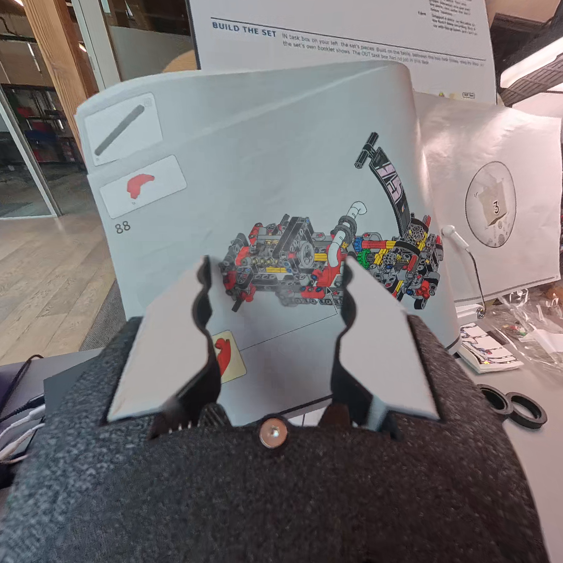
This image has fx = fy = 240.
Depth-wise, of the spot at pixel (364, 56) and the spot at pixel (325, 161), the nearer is the spot at pixel (325, 161).
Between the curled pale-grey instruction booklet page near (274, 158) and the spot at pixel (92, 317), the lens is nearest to the curled pale-grey instruction booklet page near (274, 158).
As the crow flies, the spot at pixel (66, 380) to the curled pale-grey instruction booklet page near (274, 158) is 38.7 centimetres.
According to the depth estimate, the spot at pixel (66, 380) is 31.4 centimetres from the camera.
